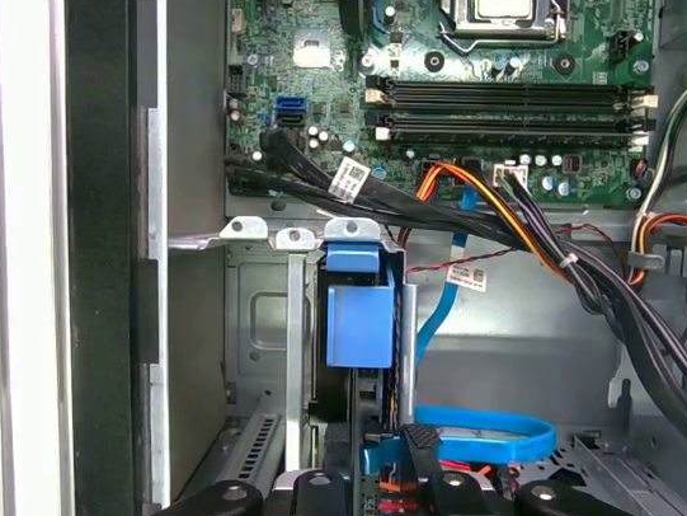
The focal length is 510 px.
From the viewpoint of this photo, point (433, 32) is 29.1 cm away.
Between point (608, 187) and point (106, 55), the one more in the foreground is point (106, 55).
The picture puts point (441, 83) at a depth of 28.9 cm.
